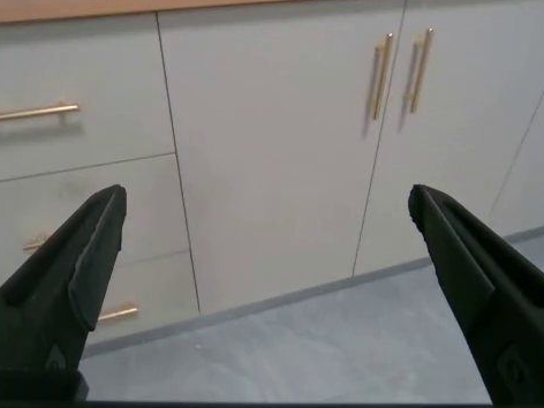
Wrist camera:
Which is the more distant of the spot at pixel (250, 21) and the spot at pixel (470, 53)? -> The spot at pixel (470, 53).
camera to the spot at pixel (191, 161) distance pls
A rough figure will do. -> 27 inches.
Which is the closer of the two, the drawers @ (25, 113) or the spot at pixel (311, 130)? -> The drawers @ (25, 113).
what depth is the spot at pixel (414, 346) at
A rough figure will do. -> 38 inches.
